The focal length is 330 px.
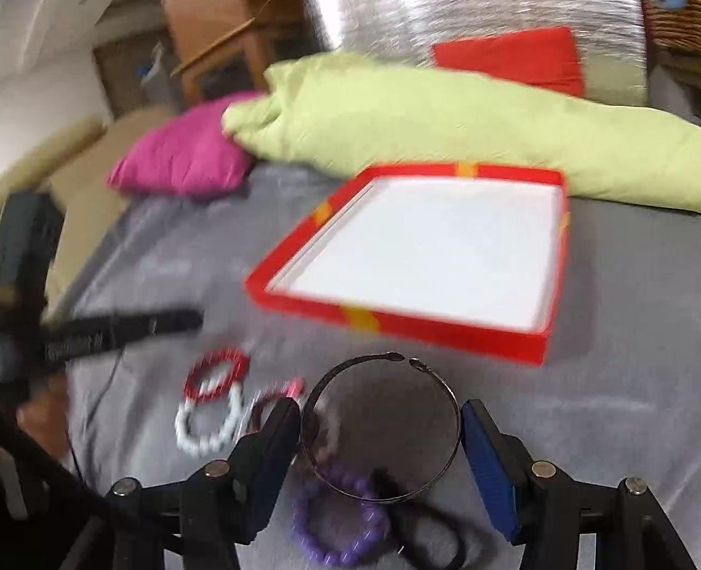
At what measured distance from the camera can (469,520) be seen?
127 millimetres

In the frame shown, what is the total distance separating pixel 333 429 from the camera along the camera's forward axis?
0.19 m

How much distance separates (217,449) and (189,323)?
0.298 feet

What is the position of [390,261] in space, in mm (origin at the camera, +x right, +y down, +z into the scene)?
(37, -22, 306)

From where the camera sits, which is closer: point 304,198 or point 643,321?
point 643,321

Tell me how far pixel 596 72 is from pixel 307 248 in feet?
2.89

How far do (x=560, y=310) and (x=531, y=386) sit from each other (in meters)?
0.07

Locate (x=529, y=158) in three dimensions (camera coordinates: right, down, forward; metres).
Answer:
(0.210, -0.158, 0.341)

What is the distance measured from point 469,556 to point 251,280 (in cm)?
28.8

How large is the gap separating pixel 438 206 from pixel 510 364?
224 mm

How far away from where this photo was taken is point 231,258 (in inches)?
16.86

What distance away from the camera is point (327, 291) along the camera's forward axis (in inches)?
11.82

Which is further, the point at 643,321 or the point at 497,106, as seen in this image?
the point at 497,106

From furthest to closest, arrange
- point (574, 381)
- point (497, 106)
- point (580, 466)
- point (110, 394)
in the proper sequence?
1. point (497, 106)
2. point (110, 394)
3. point (574, 381)
4. point (580, 466)

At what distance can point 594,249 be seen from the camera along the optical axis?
25.0cm

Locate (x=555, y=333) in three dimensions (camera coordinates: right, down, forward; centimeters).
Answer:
(14.0, 3.1, 19.7)

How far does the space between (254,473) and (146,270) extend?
57.7cm

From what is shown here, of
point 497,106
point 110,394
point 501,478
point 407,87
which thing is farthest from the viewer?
point 407,87

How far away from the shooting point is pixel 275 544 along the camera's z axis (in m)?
0.14

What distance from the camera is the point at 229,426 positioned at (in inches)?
8.40

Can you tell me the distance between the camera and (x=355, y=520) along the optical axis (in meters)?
0.14

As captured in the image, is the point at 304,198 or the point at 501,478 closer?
the point at 501,478

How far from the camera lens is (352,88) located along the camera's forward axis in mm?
439
